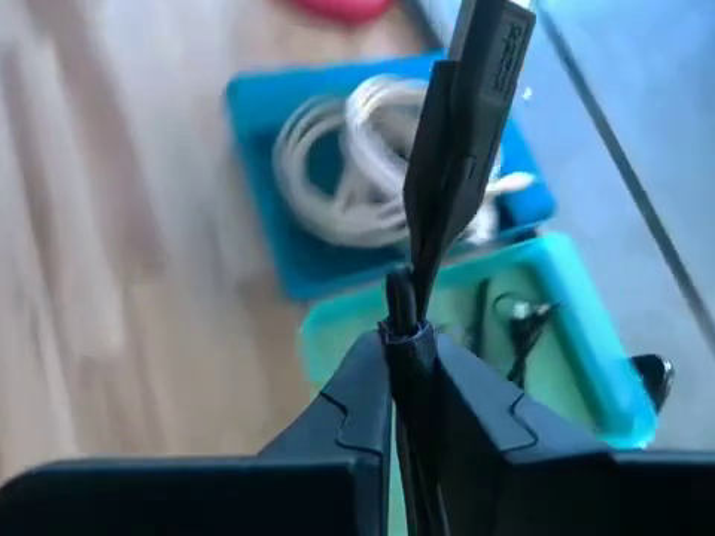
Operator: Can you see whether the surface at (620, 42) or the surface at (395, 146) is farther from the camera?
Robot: The surface at (620, 42).
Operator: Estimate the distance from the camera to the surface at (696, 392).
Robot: 5.2 ft.
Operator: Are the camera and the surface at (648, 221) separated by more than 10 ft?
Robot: No.
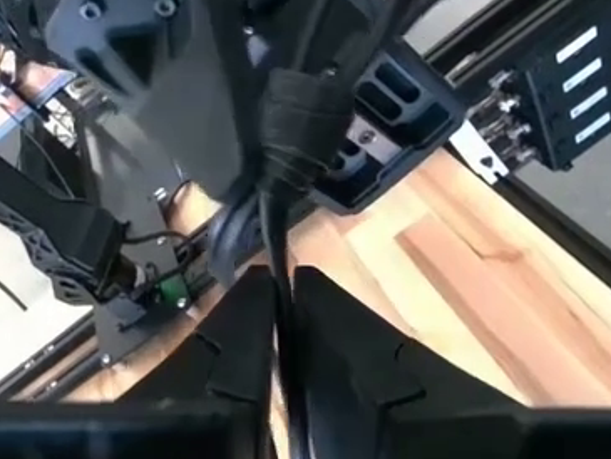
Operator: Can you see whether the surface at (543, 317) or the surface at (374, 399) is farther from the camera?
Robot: The surface at (543, 317).
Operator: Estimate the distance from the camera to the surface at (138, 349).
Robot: 1.9 ft.
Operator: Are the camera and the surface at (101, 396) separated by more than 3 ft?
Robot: No.
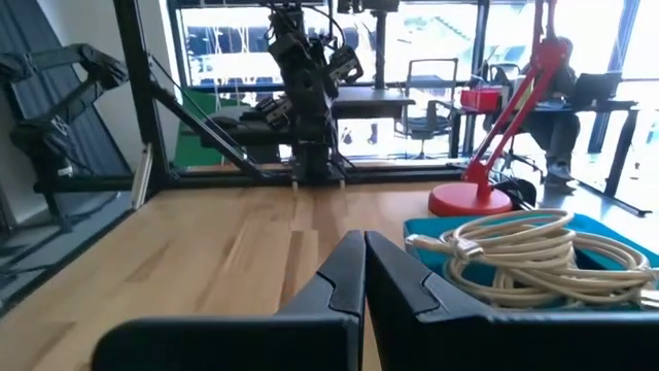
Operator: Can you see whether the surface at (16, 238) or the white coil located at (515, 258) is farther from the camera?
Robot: The surface at (16, 238).
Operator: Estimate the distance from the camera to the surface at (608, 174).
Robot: 9.7 ft.
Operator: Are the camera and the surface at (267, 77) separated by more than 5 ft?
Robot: Yes.
